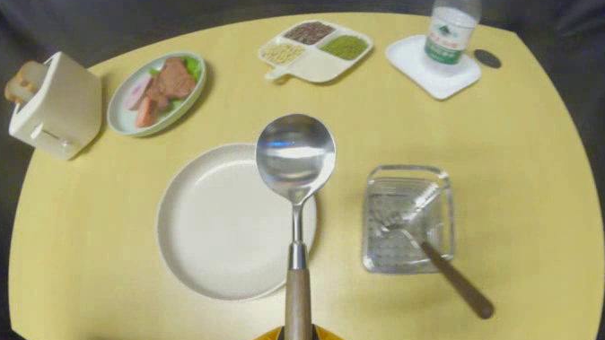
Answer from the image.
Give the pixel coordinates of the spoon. (295,192)
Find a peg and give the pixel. Can't see any peg
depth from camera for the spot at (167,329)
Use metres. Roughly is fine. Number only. 0.30
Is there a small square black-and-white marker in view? No
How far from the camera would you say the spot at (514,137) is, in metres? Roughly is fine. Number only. 0.36
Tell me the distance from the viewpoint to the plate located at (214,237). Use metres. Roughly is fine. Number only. 0.35
